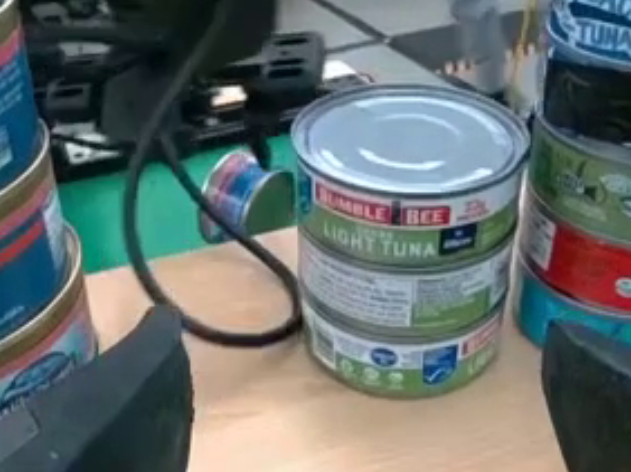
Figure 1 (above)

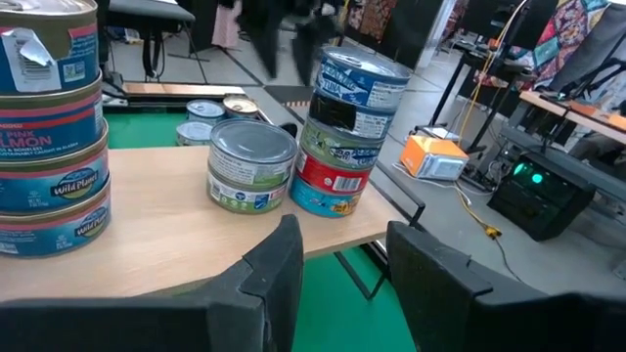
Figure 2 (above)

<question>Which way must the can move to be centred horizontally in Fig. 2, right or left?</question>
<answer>Right</answer>
